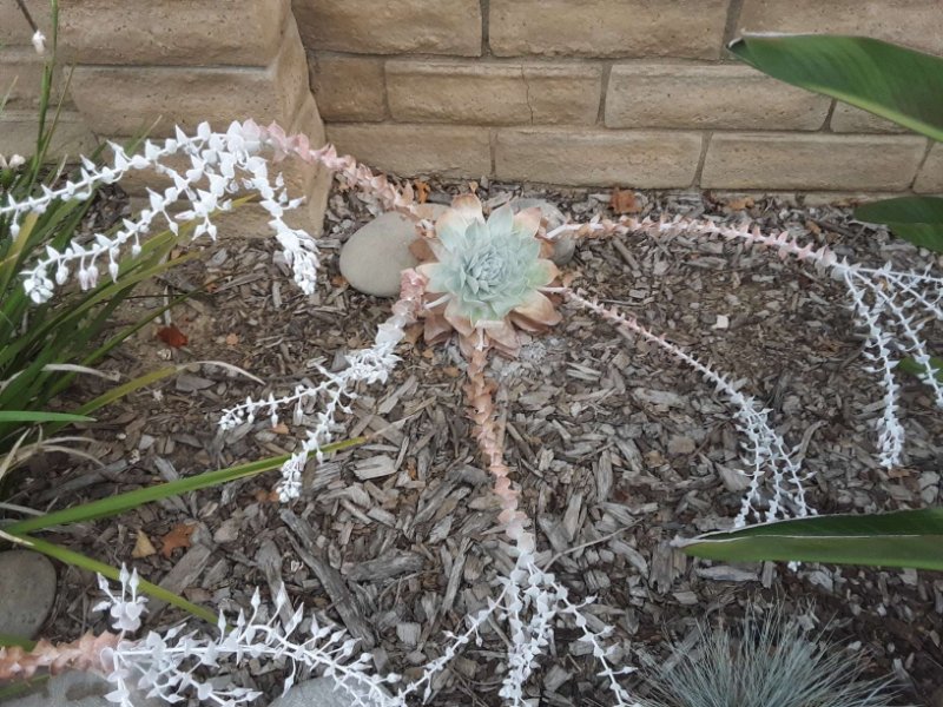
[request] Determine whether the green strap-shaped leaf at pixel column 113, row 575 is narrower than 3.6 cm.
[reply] yes
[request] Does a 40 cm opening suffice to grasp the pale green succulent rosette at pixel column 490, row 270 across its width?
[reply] yes
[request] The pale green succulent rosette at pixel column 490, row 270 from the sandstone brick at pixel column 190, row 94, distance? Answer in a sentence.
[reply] The distance is about 68 cm.
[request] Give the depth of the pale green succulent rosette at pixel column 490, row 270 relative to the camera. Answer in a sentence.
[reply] It's about 165 cm away.
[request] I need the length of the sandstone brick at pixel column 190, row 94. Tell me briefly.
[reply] Around 41 cm, longest side.
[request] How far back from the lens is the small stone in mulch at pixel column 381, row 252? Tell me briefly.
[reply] Around 203 cm.
